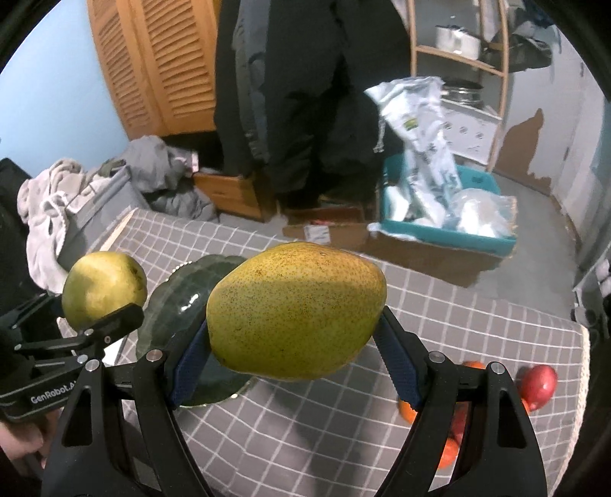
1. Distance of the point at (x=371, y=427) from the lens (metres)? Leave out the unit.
0.218
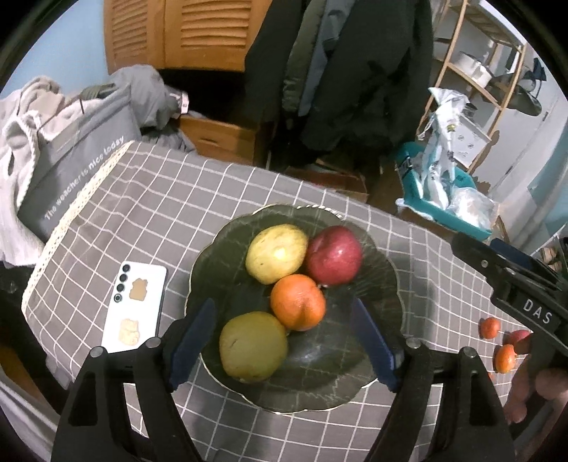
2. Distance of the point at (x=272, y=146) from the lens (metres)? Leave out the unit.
0.785
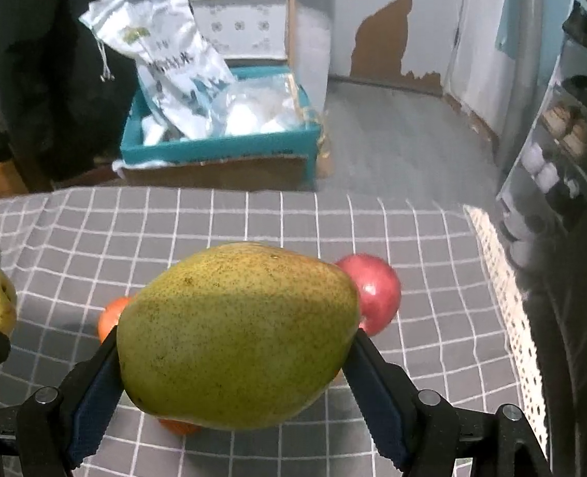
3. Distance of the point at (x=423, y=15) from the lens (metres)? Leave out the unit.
1.235
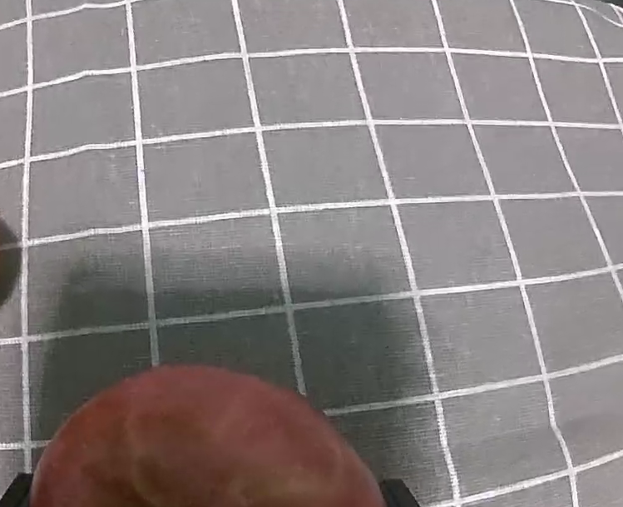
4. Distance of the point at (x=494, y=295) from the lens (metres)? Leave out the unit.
0.162
